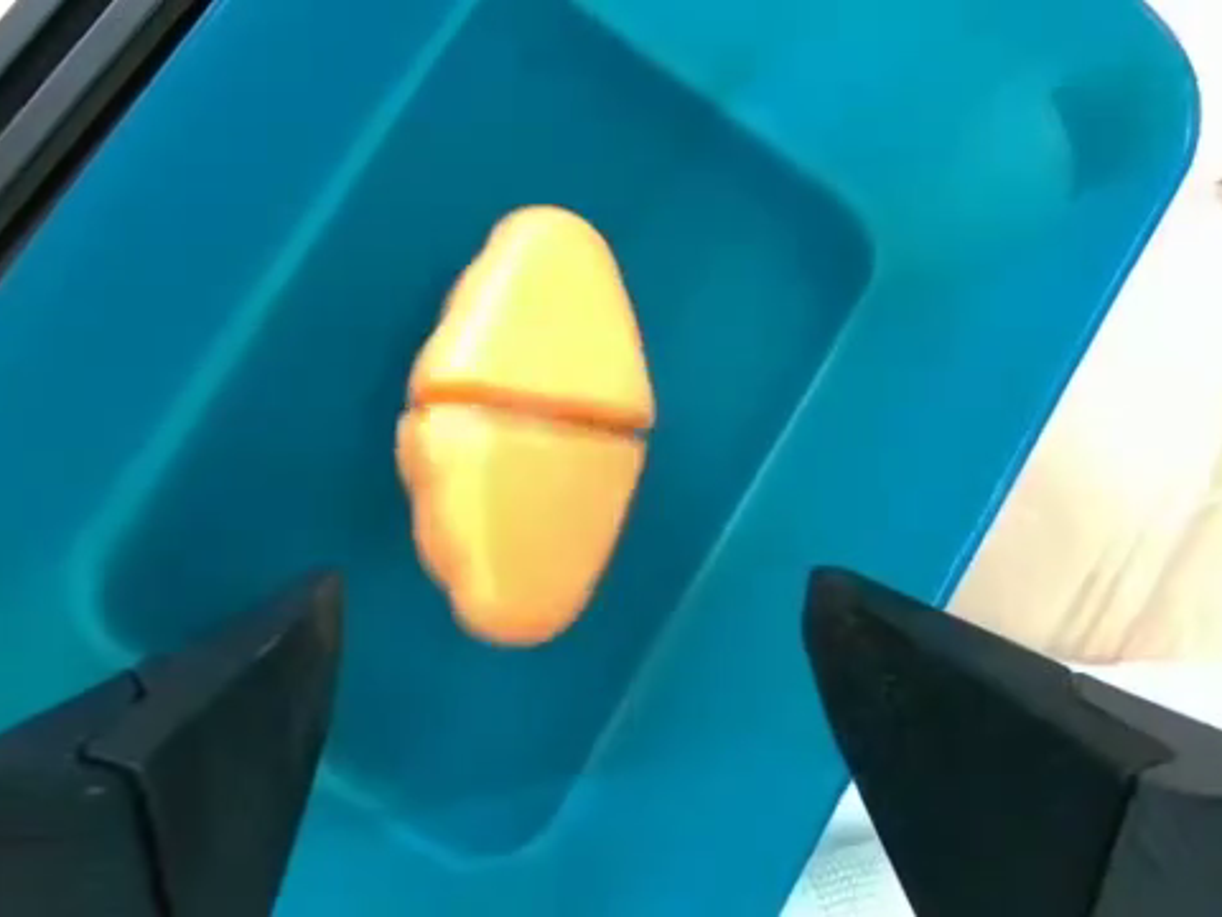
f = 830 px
If the teal tupperware were shoved straight toward the orange carrot, which way would it slide in the camera's view, left or right?
A) left
B) right
Answer: B) right
If the orange carrot is to end up where the teal tupperware is now, must it go right or left in the camera view?
A) right
B) left
Answer: B) left
